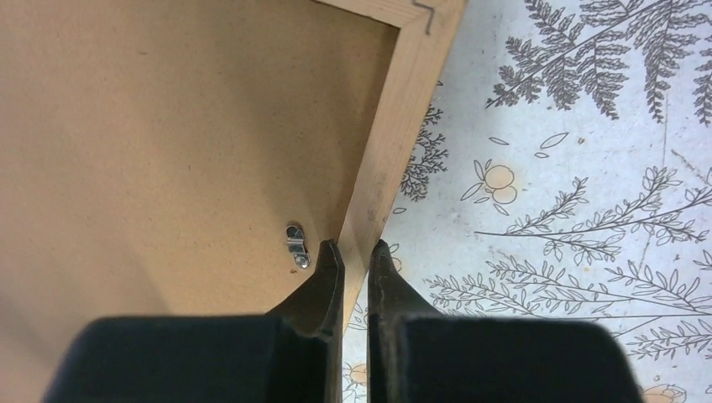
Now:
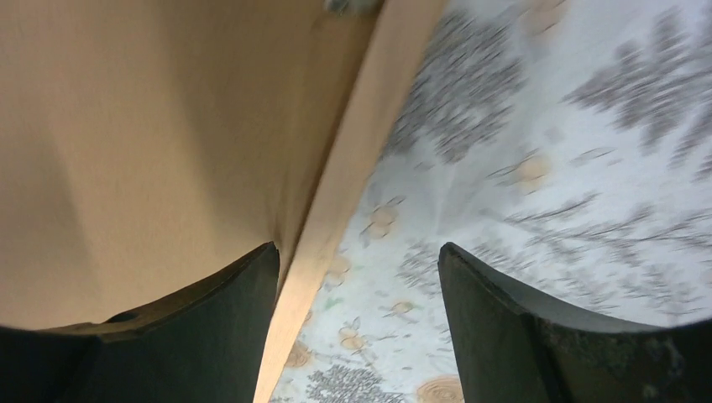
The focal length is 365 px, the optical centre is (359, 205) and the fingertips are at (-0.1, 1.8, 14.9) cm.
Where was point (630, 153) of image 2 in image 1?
[593, 125]
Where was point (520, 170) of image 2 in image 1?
[488, 182]
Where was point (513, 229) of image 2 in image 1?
[521, 239]
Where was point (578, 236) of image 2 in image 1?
[597, 227]
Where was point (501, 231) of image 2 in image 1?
[510, 244]
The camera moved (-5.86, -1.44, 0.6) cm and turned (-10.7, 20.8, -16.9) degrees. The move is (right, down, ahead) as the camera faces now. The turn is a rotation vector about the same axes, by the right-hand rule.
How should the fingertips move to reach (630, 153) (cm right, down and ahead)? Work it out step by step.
Same point in image 1: (593, 125)
Lens distortion: small
With the camera's turn undone = (593, 125) rotated by (10.7, -20.8, 16.9) degrees = (463, 115)
Disparity in x = 463 - 630 = -167 px
Pixels from centre = 463 - 359 = 104 px
Depth = (focal length · move right - pixels from centre · move ahead) / disparity = (365 · (-5.86) - 104 · 0.6) / (-167) = (-2138.9 - 62.4) / (-167) = -2201.3 / (-167) = 13.2 cm
Right of the camera ≈ 10.0 cm
Down from the camera ≈ -1.9 cm
Offset = (right, down, depth) - fingertips = (10.0, -1.9, 13.2) - (-0.1, 1.8, 14.9) = (10.1, -3.7, -1.7) cm
Between the fingers? no
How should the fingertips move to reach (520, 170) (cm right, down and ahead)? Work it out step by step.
Same point in image 1: (488, 182)
Lens distortion: small
With the camera's turn undone = (488, 182) rotated by (10.7, -20.8, 16.9) degrees = (364, 134)
Disparity in x = 364 - 520 = -156 px
Pixels from centre = 364 - 359 = 5 px
Depth = (focal length · move right - pixels from centre · move ahead) / disparity = (365 · (-5.86) - 5 · 0.6) / (-156) = (-2138.9 - 3) / (-156) = -2141.9 / (-156) = 13.7 cm
Right of the camera = (x - centre x) · depth / focal length = (520 - 359) · 13.7 / 365 = 6.0 cm
Down from the camera = (y - centre y) · depth / focal length = (170 - 205) · 13.7 / 365 = -1.3 cm
Offset = (right, down, depth) - fingertips = (6.0, -1.3, 13.7) - (-0.1, 1.8, 14.9) = (6.1, -3.1, -1.2) cm
Between the fingers? no
